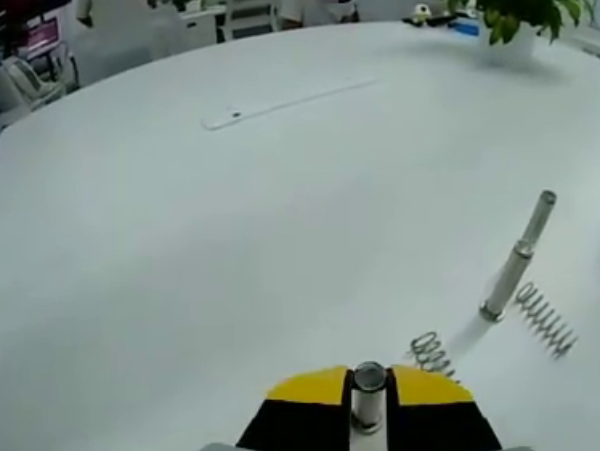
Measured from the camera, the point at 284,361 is 0.178 m away.
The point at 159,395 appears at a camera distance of 0.165 m.
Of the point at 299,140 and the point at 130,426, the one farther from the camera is the point at 299,140.
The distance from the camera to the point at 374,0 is 1.224 m.
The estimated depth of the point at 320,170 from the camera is 0.320 m.
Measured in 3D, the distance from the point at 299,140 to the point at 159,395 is 0.291 m.
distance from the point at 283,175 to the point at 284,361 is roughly 0.185 m
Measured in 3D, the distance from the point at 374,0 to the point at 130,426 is 1.575 m.
